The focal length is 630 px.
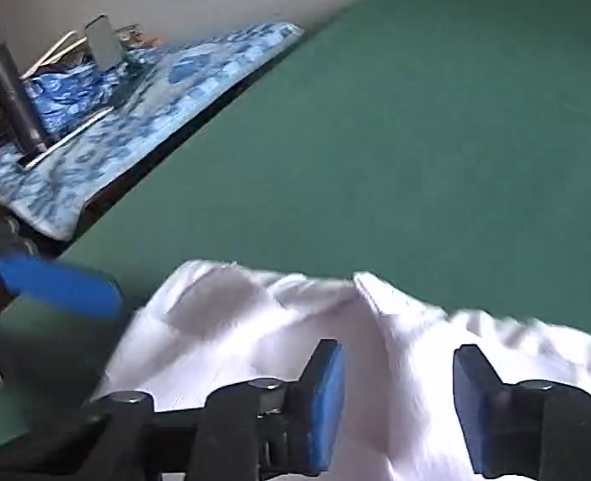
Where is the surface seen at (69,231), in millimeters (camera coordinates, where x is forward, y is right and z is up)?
(700, -265, 8)

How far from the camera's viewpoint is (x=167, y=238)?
0.498m

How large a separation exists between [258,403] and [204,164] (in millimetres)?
506

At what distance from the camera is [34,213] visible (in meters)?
0.726

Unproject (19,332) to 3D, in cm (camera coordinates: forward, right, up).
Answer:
(47.9, -23.0, -7.6)

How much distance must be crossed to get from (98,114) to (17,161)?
0.154 m

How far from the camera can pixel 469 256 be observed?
0.335 meters

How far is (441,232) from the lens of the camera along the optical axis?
0.362m

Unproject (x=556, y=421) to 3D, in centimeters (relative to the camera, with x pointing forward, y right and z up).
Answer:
(7.9, 3.5, -2.6)

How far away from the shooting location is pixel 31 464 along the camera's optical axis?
74 millimetres

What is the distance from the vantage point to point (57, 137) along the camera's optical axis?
3.032ft

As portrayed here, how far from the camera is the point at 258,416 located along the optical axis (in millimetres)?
89

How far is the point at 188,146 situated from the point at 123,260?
0.575 feet

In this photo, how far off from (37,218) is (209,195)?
11.98 inches

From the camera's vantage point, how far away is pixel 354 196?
43.0 cm

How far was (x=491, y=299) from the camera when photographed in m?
0.302
